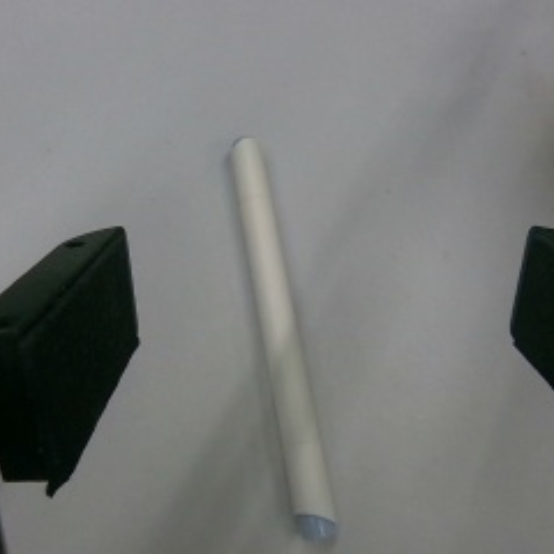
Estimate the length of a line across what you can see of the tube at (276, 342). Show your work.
Real size ≈ 1.4 cm
Opposite edges: (263, 345), (299, 339)
Apparent size = sqrt((299 - 263)^2 + (345 - 339)^2) = 36 px
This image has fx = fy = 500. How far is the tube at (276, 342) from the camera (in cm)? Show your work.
Distance from the camera = focal length * real size / apparent size = 500 * 1.4 / 36 = 19.4 cm
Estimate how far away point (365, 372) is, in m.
0.19
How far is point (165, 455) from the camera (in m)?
0.17
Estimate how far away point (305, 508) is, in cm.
16.2
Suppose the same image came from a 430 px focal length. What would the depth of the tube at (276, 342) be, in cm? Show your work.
Distance from the camera = focal length * real size / apparent size = 430 * 1.4 / 36 = 16.7 cm
